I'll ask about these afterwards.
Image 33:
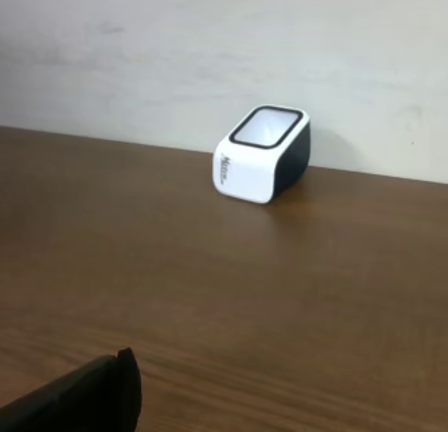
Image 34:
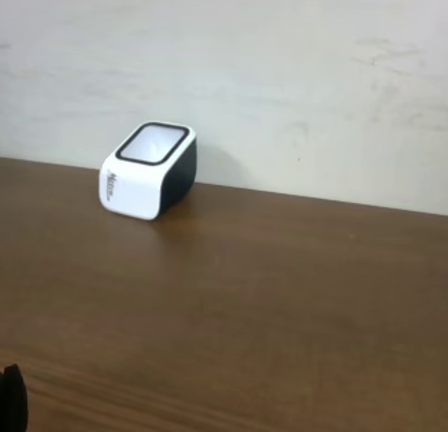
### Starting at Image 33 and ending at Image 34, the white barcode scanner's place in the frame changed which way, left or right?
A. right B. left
B

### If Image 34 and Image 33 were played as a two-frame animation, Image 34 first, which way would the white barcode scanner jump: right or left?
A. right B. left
A

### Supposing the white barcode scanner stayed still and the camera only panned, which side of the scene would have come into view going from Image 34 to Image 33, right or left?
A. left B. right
A

